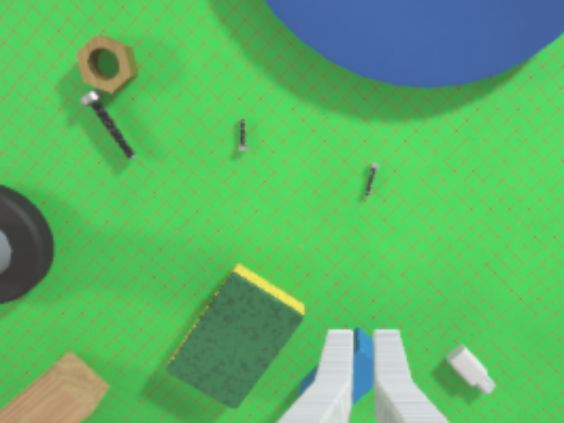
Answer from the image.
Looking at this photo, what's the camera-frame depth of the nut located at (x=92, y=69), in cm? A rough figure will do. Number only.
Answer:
42
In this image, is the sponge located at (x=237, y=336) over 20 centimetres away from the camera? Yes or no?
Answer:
yes
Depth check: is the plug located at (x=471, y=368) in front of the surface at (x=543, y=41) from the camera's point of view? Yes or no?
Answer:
no
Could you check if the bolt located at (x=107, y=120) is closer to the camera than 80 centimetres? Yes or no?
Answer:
yes
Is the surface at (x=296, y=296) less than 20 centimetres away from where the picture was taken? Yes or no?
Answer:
no
